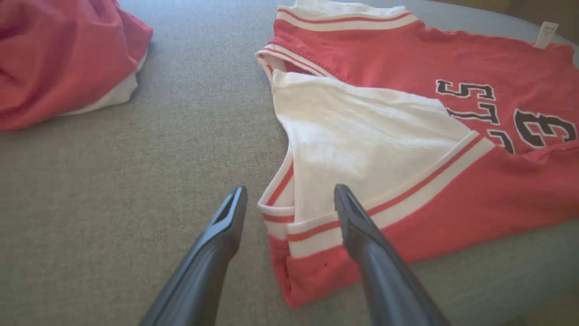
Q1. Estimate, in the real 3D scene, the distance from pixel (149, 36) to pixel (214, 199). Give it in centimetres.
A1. 15.8 centimetres

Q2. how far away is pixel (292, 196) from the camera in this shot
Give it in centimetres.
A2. 11.9 centimetres

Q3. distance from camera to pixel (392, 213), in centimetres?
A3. 12.5 centimetres

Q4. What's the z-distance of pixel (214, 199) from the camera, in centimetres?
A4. 12.3 centimetres

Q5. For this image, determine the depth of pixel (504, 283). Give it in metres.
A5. 0.139 metres

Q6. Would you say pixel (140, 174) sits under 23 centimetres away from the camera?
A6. Yes

